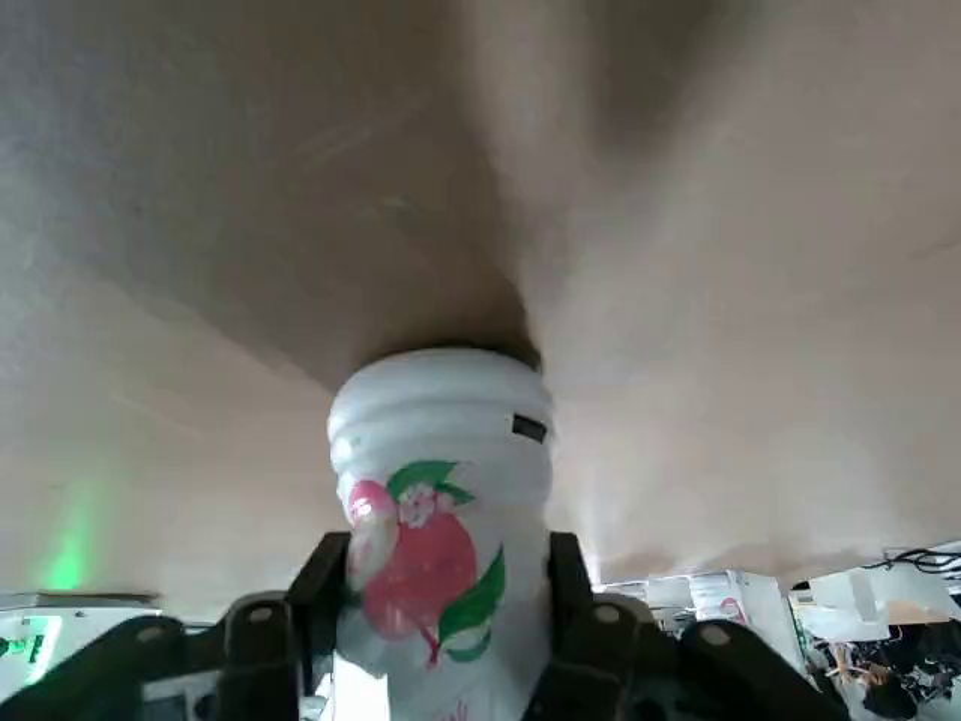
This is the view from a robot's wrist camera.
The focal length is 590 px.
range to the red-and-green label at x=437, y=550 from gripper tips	4 cm.
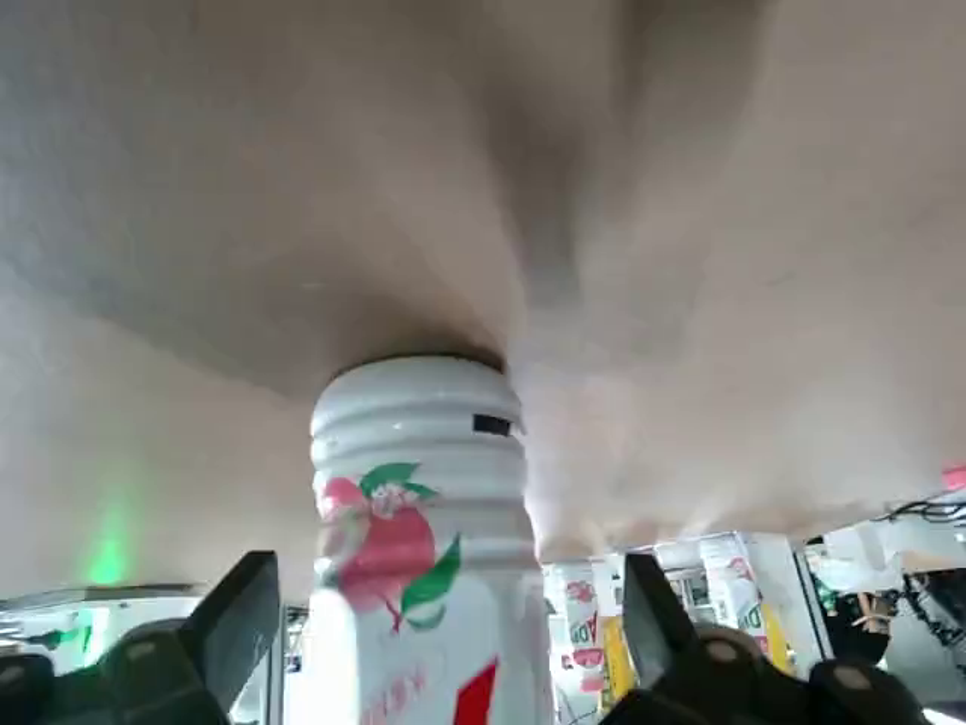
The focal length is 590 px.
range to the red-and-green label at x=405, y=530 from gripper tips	2 cm.
